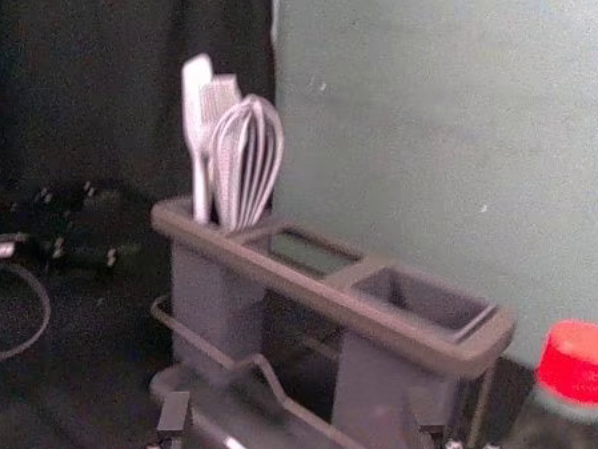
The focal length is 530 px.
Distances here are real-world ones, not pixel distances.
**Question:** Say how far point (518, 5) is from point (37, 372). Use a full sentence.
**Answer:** The segment joining point (518, 5) and point (37, 372) has a length of 71.1 cm.

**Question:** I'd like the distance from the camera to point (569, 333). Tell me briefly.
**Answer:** Point (569, 333) is at a depth of 23.8 cm.

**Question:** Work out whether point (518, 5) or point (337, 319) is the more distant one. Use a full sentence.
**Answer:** Between point (518, 5) and point (337, 319), the object deeper in the scene is point (518, 5).

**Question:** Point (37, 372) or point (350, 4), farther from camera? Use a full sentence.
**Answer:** Of the pair point (37, 372) and point (350, 4), the one farther out is point (350, 4).

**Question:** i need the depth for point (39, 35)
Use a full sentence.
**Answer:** Seen from the camera, point (39, 35) lies at a depth of 76.3 cm.

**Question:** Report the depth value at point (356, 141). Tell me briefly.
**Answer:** Point (356, 141) has a depth from the camera of 91.5 cm.

